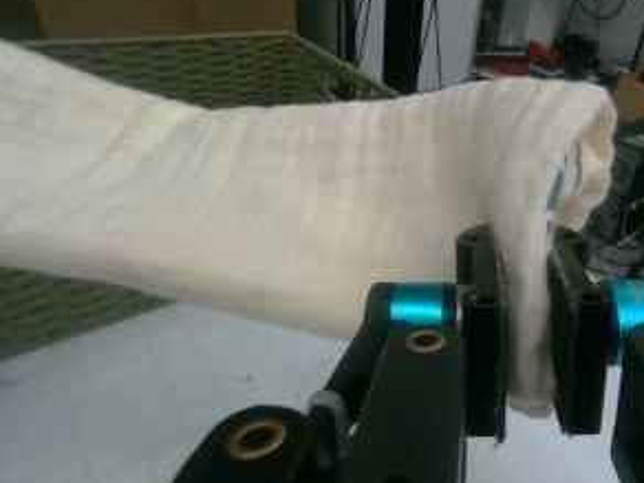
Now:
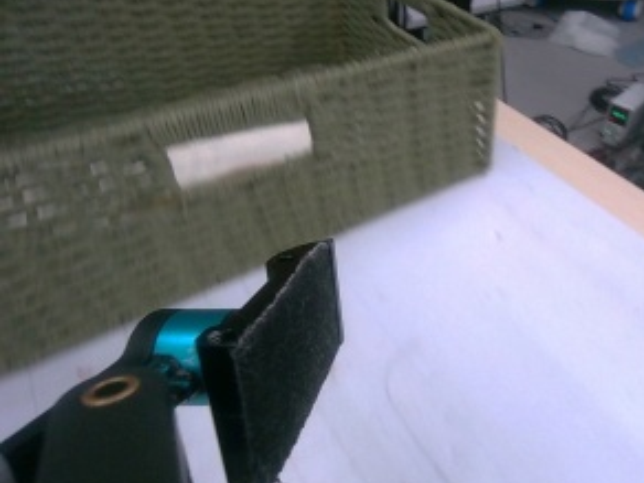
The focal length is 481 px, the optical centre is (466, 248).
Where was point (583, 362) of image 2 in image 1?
hidden
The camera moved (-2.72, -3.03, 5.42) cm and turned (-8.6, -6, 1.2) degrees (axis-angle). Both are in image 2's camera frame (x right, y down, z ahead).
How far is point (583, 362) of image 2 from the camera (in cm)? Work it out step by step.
In image 1: hidden, so can't triangulate
Depth by eye ≈ 29.2 cm
